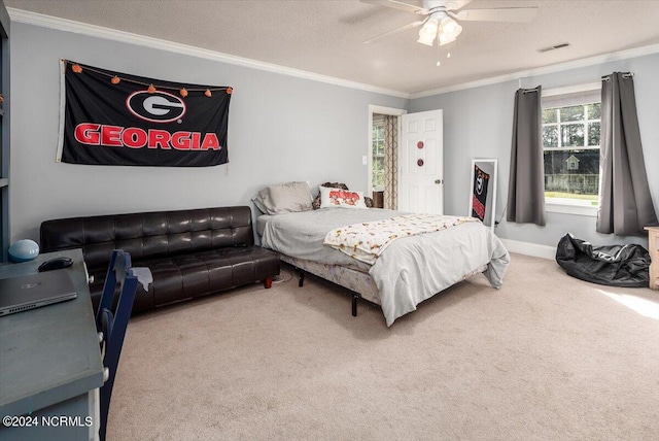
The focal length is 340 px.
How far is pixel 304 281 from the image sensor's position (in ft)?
12.1

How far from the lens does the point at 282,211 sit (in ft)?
13.5

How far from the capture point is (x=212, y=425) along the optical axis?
1.64 meters

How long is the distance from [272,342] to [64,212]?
2.31 meters

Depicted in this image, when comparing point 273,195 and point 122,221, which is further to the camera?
point 273,195

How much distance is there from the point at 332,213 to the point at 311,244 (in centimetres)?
90

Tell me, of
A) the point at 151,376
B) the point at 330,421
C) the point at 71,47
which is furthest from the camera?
the point at 71,47

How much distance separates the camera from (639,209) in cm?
369

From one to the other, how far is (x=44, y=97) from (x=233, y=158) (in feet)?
5.73

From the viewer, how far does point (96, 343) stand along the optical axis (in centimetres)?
83

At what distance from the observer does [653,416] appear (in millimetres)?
1651

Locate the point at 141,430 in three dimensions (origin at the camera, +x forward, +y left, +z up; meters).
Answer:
(1.60, 0.88, -0.98)

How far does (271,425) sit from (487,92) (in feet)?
16.8

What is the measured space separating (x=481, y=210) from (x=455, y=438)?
4.17m

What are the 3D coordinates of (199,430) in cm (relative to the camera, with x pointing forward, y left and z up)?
(160, 61, -98)

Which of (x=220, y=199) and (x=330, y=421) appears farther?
(x=220, y=199)

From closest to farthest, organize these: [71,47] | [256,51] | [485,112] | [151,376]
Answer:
[151,376]
[71,47]
[256,51]
[485,112]

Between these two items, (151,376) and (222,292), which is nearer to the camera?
(151,376)

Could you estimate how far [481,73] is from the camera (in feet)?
15.3

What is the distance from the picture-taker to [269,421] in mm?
1655

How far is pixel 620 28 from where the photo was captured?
3154 millimetres

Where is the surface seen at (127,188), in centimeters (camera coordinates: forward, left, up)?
(339, 200, 32)

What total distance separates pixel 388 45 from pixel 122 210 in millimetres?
3182
